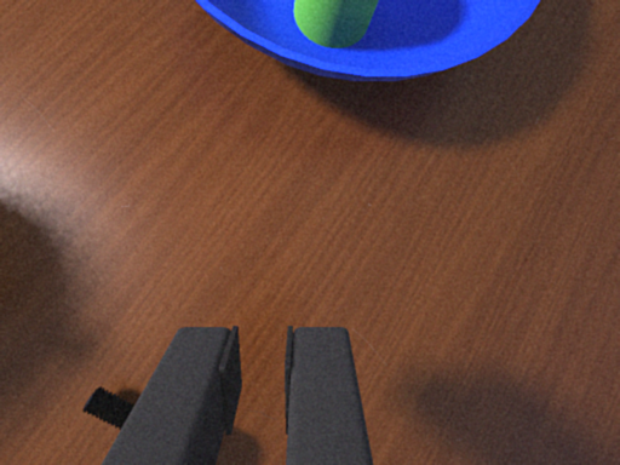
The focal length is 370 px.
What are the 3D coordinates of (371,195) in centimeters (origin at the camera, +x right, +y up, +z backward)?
(3.0, 1.8, -17.8)

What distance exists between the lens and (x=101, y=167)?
6.43 inches

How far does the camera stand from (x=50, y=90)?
0.17 meters

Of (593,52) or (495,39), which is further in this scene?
(593,52)

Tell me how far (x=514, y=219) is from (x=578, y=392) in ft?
0.28

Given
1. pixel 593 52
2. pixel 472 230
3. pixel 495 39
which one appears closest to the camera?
pixel 495 39

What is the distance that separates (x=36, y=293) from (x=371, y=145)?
6.34 inches

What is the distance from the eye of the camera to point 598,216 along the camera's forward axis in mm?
194

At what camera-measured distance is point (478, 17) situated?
0.17 metres

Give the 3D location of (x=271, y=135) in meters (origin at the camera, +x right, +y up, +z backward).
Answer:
(-0.018, 0.047, -0.177)

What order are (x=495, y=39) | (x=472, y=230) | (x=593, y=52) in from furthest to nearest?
(x=593, y=52) → (x=472, y=230) → (x=495, y=39)

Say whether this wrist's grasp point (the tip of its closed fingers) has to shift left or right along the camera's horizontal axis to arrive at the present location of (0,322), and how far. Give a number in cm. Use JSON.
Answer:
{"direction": "left", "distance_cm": 11.3}

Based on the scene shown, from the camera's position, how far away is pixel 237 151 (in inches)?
6.81

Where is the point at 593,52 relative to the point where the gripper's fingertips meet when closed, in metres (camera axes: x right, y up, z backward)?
(0.175, 0.133, -0.124)

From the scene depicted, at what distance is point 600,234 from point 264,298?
176 mm

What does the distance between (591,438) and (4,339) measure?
26.0cm

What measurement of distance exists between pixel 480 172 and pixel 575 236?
0.06 meters

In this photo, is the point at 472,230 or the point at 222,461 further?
the point at 472,230

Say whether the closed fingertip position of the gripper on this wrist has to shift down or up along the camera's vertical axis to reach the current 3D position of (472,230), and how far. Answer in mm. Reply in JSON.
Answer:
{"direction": "up", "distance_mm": 31}

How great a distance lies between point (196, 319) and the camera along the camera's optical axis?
0.517ft

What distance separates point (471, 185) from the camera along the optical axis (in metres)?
0.19

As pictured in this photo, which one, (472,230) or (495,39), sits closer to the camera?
(495,39)

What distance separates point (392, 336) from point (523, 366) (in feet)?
0.21

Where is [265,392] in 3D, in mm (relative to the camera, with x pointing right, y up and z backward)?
(-19, -68, -156)

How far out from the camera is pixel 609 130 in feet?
0.67

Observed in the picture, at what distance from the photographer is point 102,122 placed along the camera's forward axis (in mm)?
167

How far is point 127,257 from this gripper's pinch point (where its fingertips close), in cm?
9.9
